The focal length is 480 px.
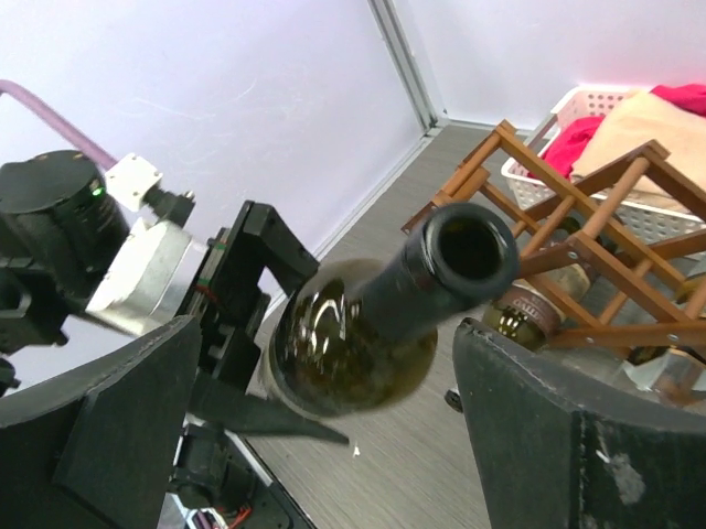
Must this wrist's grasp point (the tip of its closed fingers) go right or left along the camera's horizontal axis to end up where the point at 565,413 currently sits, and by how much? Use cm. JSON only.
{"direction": "right", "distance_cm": 4.5}

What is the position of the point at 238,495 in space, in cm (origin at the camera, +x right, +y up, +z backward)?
(-15.1, -30.5, -61.6)

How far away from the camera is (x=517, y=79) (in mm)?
839

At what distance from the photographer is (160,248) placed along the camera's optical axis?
0.203 metres

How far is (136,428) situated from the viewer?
101mm

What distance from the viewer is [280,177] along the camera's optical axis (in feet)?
2.937

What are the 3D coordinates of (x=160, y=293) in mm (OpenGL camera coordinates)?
(-84, -13, -204)

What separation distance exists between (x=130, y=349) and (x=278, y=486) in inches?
23.39

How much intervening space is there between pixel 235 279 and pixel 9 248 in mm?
137

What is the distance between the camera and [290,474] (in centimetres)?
64.2

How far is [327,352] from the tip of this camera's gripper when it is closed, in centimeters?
6.2

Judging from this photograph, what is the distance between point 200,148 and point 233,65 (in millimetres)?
144

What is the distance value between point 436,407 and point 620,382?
0.211m

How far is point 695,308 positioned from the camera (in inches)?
15.63

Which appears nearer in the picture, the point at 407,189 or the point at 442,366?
the point at 442,366

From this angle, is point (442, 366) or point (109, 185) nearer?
point (109, 185)

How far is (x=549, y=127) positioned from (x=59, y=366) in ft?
2.844

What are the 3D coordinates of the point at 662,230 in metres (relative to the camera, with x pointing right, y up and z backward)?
(0.368, 0.040, -0.581)

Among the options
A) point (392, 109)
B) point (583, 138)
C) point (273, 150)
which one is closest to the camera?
point (583, 138)

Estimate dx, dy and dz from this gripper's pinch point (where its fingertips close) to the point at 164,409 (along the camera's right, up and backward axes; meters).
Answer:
(-0.038, -0.017, 0.031)

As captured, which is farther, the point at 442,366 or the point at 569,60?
the point at 569,60

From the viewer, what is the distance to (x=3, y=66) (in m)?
0.585

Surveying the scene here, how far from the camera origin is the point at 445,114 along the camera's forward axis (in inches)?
40.68

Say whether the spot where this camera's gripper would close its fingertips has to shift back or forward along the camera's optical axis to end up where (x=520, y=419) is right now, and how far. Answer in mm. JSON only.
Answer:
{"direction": "back", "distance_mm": 50}

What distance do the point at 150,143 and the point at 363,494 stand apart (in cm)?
59.1

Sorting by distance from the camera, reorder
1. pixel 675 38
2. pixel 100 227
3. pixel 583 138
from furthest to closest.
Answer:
pixel 583 138 > pixel 675 38 > pixel 100 227

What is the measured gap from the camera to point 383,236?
0.863 meters
